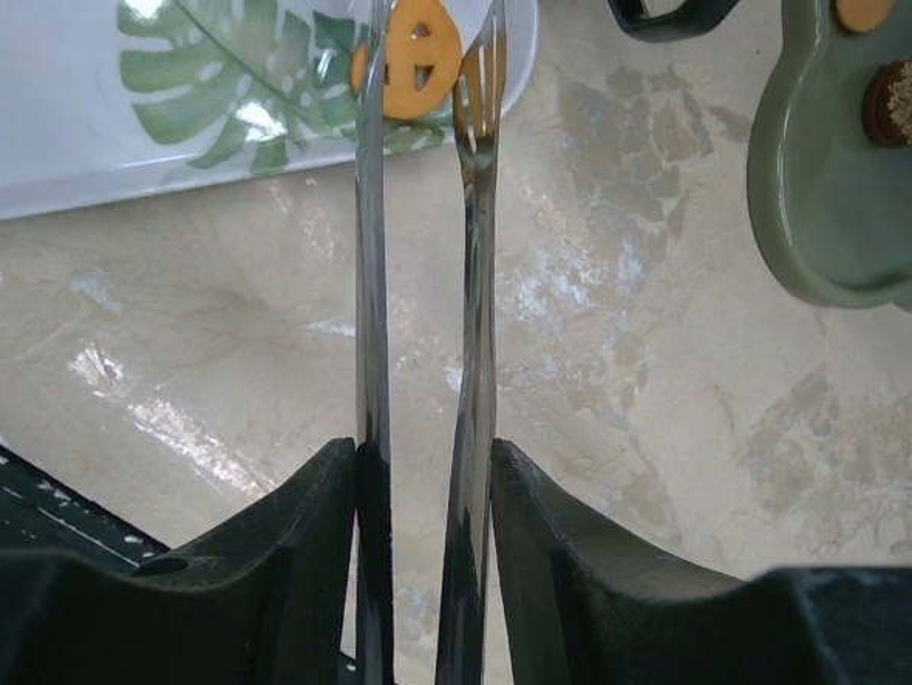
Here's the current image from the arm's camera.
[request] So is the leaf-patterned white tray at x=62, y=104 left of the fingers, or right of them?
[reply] left
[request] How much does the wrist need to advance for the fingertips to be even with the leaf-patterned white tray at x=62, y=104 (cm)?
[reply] roughly 12.2 centimetres
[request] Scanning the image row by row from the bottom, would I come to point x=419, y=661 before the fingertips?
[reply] yes
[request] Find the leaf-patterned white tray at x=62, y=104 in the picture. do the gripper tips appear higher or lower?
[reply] lower
